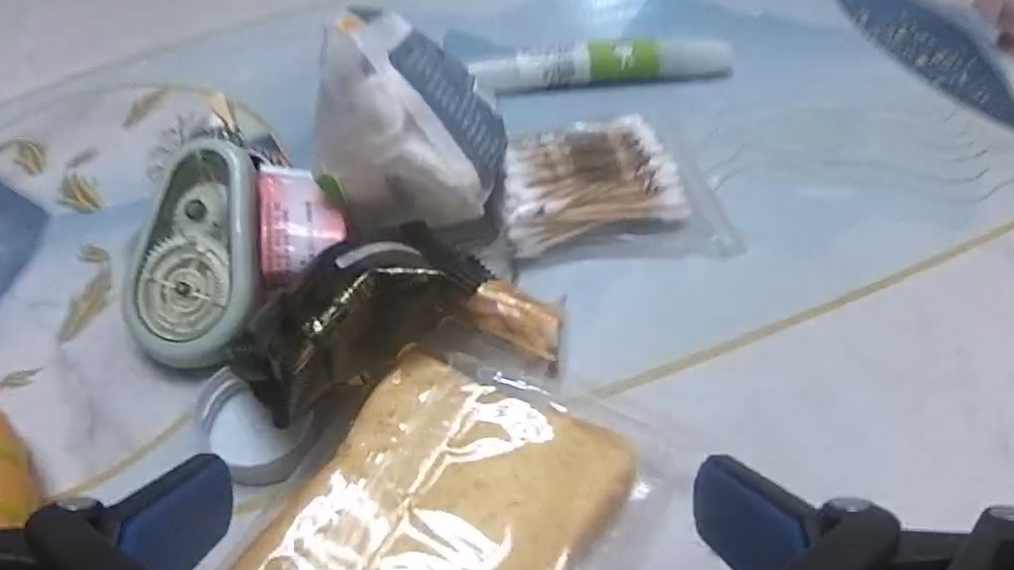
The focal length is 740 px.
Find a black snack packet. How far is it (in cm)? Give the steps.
Position in the image: (365, 299)
Edges: (312, 264), (393, 362)
Apparent span = sqrt((393 - 312)^2 + (362 - 264)^2) = 127 px
Physical span: about 3.7 cm
Distance = focal length * physical span / apparent span = 740 * 3.7 / 127 = 21.6 cm
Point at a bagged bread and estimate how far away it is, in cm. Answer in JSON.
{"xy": [431, 544], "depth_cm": 17.9}
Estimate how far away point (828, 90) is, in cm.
34.3
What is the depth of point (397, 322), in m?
0.21
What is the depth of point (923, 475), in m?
0.21
